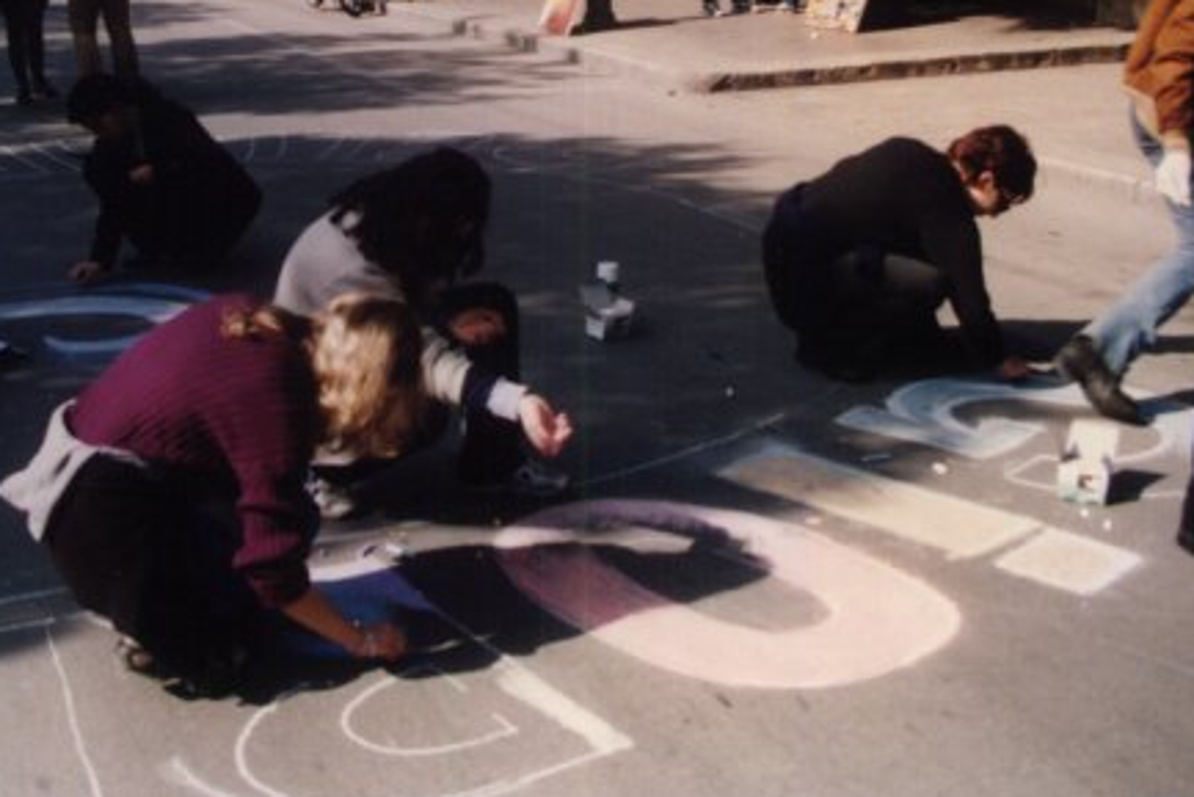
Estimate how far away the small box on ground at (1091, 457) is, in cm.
467.2
